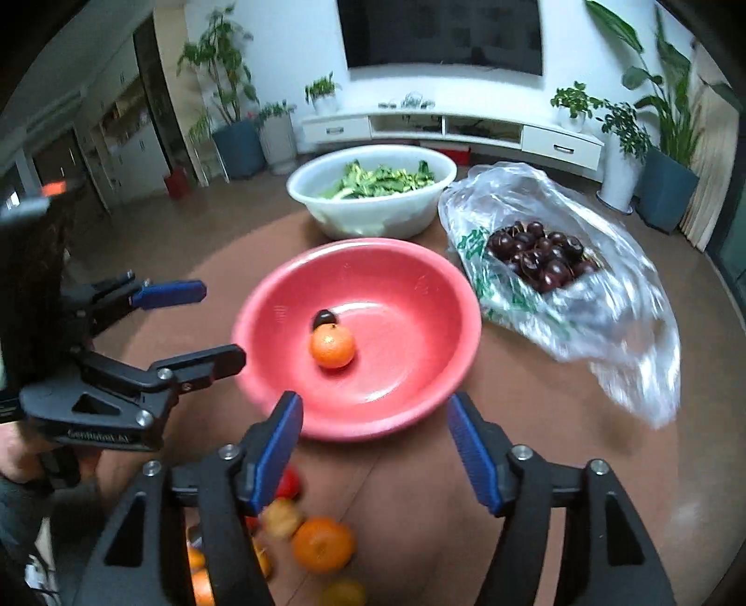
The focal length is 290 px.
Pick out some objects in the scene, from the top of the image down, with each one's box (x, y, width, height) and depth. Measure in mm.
1. green potted plant: [305, 72, 36, 43]; 1470 mm
2. green potted plant: [254, 100, 43, 75]; 1652 mm
3. white TV cabinet: [302, 108, 301, 62]; 1388 mm
4. white plastic basin: [287, 145, 170, 94]; 320 mm
5. green leafy vegetable: [320, 160, 115, 40]; 389 mm
6. red plastic basin: [233, 239, 248, 202]; 270 mm
7. small red tomato: [275, 465, 26, 35]; 169 mm
8. small yellow fruit: [260, 499, 43, 40]; 147 mm

